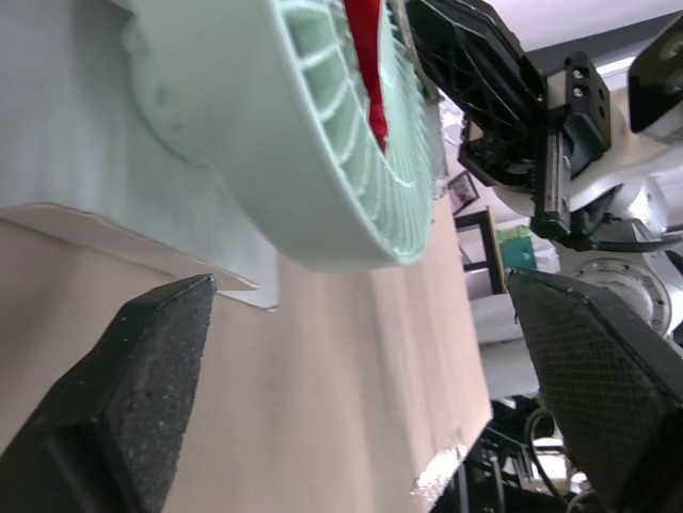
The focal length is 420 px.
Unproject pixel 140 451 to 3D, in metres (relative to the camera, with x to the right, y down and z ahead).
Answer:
(-0.029, 0.029, 0.061)

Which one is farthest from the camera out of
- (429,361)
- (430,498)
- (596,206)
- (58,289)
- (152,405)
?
(429,361)

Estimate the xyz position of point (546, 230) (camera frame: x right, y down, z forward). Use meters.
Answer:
(0.078, -0.010, 0.160)

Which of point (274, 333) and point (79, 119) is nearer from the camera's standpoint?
point (79, 119)

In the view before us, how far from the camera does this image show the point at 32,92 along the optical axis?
9.7 centimetres

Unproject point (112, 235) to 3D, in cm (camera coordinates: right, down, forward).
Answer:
(-6.0, -0.5, 10.9)

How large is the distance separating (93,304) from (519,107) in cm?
16.2

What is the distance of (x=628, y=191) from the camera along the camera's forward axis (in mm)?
213

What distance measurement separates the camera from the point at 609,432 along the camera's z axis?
0.065 meters

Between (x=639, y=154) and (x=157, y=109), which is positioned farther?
(x=639, y=154)

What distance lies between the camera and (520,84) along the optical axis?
159mm

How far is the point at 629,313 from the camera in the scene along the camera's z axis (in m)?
0.069

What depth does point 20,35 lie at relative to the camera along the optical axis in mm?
97

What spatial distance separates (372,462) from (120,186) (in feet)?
0.631

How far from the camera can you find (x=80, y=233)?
0.338 feet

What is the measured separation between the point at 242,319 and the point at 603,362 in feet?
0.383

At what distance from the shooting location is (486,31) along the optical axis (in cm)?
14.4

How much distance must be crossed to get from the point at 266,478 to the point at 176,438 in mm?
84

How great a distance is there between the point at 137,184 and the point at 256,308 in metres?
0.064

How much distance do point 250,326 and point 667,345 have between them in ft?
0.411

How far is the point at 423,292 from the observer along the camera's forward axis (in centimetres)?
40.5

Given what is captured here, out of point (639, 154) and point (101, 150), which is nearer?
point (101, 150)

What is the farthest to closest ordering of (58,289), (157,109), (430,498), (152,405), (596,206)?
(430,498)
(596,206)
(157,109)
(58,289)
(152,405)
